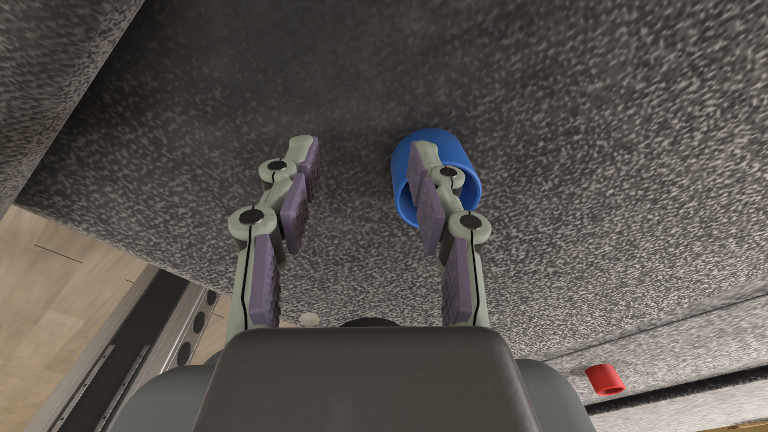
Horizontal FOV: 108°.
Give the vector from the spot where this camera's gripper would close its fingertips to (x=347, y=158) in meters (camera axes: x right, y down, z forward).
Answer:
(-0.021, -0.028, 0.095)

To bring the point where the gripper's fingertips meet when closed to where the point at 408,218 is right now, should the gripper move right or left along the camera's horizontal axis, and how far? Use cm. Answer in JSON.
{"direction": "right", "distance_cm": 2.8}

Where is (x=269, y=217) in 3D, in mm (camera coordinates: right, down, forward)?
(-38, 1, 93)

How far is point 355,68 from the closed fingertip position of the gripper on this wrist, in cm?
9.4

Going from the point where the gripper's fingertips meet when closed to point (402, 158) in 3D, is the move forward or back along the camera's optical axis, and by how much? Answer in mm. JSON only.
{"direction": "forward", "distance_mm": 69}

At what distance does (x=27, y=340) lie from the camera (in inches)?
71.33

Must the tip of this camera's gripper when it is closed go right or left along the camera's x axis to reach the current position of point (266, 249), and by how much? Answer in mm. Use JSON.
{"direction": "left", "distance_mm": 26}

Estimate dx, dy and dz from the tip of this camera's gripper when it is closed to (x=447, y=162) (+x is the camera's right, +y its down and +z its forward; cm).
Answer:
(5.1, -1.4, 4.3)

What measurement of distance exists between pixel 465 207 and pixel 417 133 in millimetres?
68

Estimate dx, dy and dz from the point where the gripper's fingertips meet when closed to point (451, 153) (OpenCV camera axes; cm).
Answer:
(5.5, -2.2, 5.3)

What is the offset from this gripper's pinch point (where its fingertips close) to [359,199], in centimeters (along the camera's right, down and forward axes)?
(-1.3, 0.5, 12.4)

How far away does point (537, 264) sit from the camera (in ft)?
1.113

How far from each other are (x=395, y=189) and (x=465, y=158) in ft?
0.175

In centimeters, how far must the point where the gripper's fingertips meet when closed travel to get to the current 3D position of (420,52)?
10.4

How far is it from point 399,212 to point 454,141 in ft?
0.222

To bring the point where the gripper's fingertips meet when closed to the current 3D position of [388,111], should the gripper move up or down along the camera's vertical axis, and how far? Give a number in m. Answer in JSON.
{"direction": "up", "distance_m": 0.057}

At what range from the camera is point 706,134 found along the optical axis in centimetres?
23.3

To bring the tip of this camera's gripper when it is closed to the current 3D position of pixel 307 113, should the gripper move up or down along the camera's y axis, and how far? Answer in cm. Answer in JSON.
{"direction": "up", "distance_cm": 5.5}

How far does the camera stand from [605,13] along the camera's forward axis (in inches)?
6.86

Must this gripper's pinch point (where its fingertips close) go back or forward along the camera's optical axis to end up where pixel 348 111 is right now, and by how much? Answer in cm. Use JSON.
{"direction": "forward", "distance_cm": 6.9}
